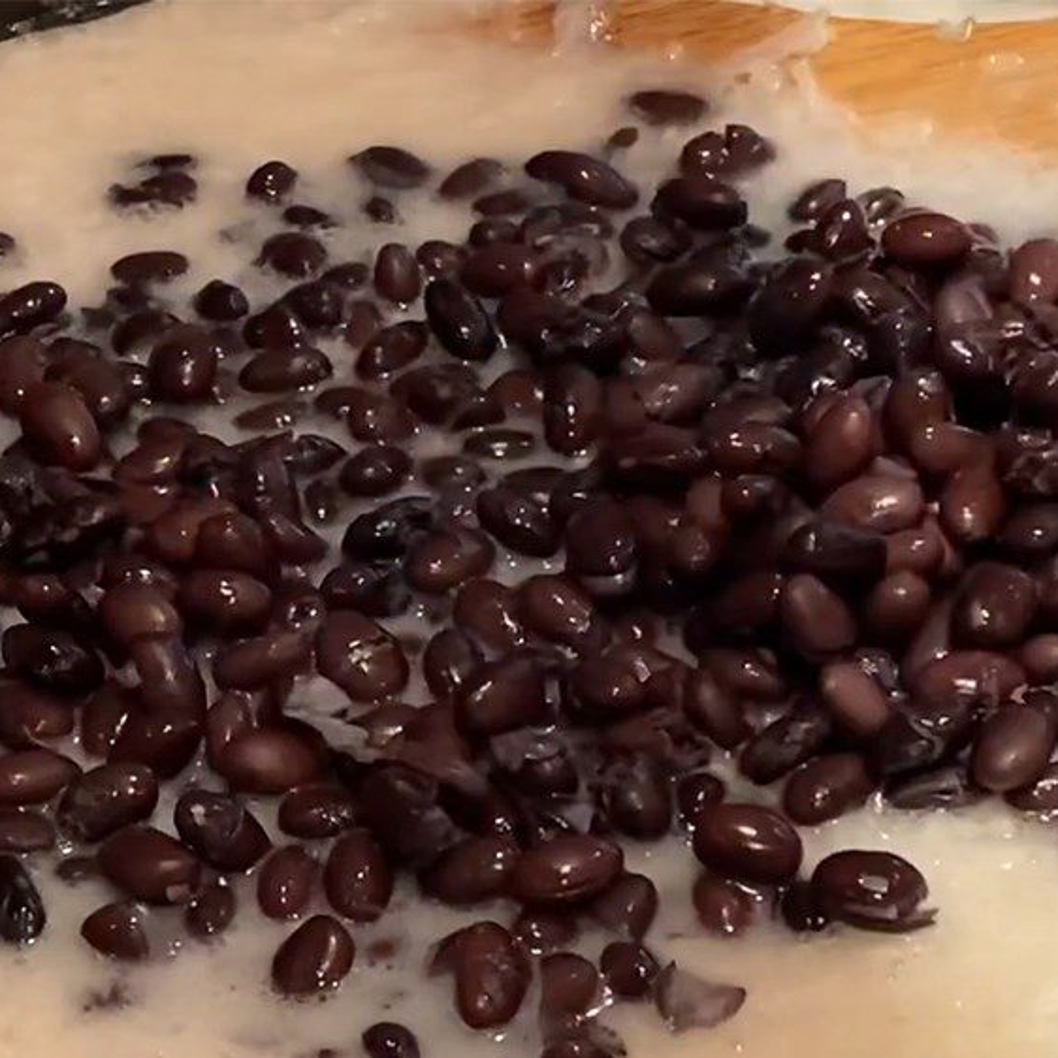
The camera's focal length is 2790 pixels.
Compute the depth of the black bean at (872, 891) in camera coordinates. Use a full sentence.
From the viewpoint of this photo, the black bean at (872, 891) is 31.5 cm away.
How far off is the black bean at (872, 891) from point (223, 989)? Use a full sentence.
From point (223, 989) to the black bean at (872, 891) it is 7.5 cm.
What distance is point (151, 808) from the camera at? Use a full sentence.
The estimated depth of point (151, 808) from the camera is 33.0 cm.
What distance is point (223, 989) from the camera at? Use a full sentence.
The distance between the lens and point (223, 989) is 32.0 cm.
